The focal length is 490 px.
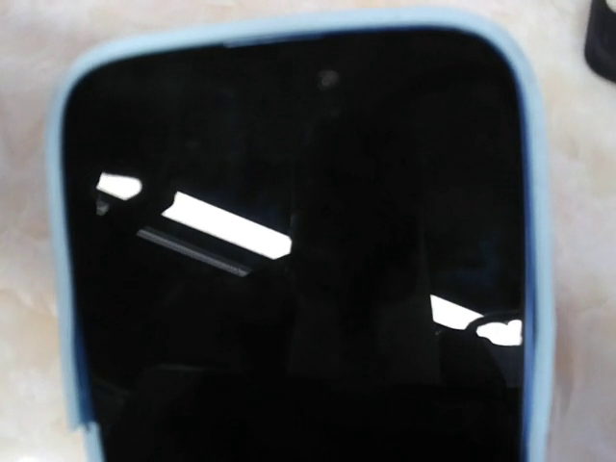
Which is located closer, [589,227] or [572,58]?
[589,227]

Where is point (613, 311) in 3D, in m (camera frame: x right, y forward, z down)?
(0.118, 0.166, 0.030)

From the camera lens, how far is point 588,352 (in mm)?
162

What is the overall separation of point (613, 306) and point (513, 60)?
0.114 meters

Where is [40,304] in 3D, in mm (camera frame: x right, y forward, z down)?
(-101, 174, 28)

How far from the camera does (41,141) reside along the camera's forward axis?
19.7 cm

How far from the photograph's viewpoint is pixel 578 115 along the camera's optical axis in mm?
194

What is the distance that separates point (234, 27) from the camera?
21.4 centimetres

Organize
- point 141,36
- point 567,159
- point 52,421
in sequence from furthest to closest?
point 141,36
point 567,159
point 52,421

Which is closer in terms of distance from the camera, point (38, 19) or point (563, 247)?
point (563, 247)

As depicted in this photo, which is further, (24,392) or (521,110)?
(521,110)

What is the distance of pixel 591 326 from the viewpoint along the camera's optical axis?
16.5 cm

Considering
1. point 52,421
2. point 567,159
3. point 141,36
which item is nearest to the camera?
point 52,421

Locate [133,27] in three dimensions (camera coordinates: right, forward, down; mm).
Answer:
(-81, 216, -97)

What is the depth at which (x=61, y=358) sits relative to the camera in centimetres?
16.7

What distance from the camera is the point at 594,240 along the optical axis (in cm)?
17.6

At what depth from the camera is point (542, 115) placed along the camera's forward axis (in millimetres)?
195

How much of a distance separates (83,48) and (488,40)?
19.0 centimetres

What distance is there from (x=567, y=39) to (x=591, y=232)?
98mm

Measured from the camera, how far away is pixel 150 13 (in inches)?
8.59
